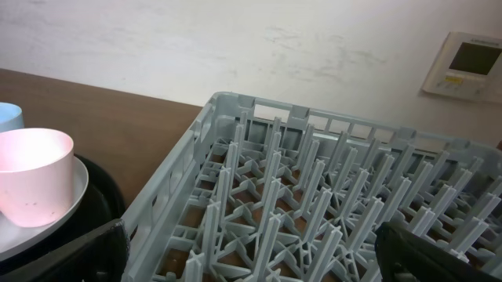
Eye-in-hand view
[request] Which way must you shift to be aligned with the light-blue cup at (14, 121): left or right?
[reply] left
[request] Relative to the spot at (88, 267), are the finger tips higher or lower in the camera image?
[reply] higher
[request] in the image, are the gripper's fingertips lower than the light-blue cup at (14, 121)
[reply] yes
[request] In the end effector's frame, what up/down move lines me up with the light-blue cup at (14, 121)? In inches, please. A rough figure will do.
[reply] down: 1 in
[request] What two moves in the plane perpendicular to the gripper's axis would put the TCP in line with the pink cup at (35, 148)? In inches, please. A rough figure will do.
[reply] left: 9 in; down: 2 in
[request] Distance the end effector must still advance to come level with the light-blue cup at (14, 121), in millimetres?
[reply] around 190 mm
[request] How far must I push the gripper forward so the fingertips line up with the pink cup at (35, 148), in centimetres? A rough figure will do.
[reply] around 17 cm
